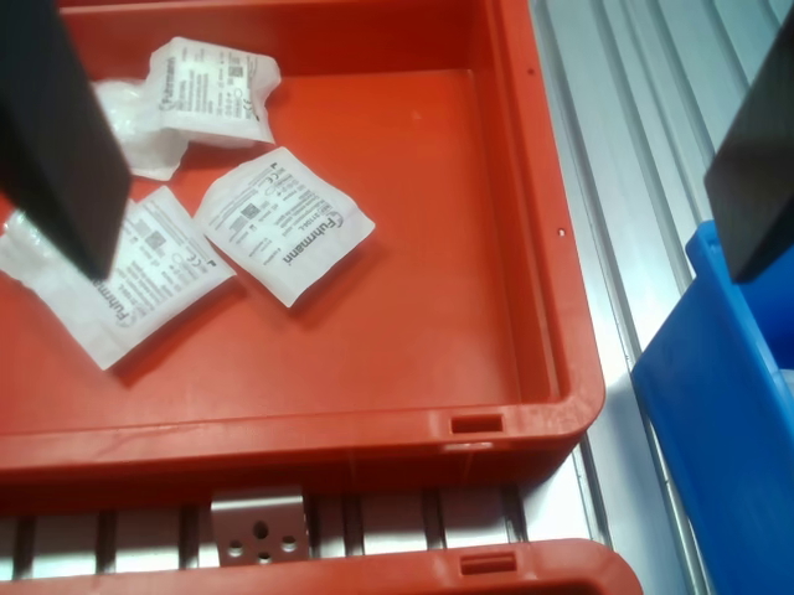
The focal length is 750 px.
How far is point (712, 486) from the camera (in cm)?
34.5
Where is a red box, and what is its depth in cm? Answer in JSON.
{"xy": [437, 362], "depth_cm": 41.0}
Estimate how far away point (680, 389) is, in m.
0.359
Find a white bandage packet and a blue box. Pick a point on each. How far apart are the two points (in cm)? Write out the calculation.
White bandage packet: at (279, 220), depth: about 41.6 cm
Blue box: at (715, 396), depth: about 32.8 cm
Offset across the image: about 21.8 cm
Depth offset = 41.6 - 32.8 = 8.8 cm
Straight-line distance = sqrt(offset across the image^2 + depth offset^2) = sqrt(21.8^2 + 8.8^2) = 23.5 cm
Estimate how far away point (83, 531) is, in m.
0.368
